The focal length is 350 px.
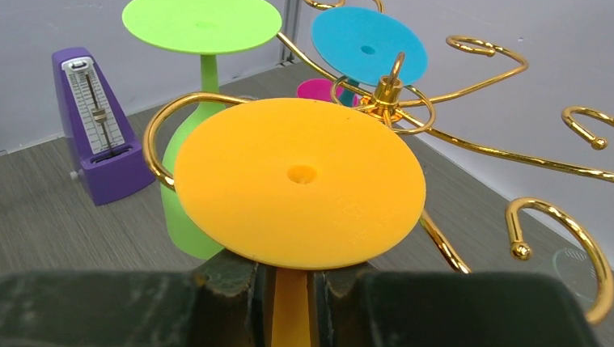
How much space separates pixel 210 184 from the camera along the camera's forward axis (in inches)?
3.75

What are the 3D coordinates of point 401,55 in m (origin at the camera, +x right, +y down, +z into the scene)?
(0.052, -0.065, 0.193)

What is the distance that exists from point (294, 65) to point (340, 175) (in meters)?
0.799

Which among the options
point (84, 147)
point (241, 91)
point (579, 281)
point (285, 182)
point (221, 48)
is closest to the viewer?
point (285, 182)

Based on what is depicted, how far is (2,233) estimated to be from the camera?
44.2cm

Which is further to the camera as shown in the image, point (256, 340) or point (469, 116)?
point (469, 116)

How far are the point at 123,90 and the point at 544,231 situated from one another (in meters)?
0.810

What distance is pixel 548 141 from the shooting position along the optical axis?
56.5 cm

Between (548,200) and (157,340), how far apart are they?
0.712 m

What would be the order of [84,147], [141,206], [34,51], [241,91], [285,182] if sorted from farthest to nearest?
[241,91] → [34,51] → [141,206] → [84,147] → [285,182]

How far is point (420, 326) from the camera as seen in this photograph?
0.031 m

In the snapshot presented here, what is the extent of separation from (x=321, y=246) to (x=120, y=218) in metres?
0.480

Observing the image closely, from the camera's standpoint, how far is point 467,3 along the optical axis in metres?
0.572

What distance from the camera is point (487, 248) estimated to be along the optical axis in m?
0.540

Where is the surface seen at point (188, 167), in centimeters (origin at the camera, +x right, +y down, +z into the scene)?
(-3.3, -0.2, 9.7)

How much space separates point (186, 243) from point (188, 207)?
0.564 ft

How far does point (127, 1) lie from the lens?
594 mm

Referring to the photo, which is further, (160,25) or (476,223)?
(476,223)

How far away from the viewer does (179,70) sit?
74.3 cm

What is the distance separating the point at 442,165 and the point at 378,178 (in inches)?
24.08

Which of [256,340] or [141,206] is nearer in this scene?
[256,340]

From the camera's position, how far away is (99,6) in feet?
1.870

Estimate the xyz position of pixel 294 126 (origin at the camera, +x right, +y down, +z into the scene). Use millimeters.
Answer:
(-4, -16, 118)
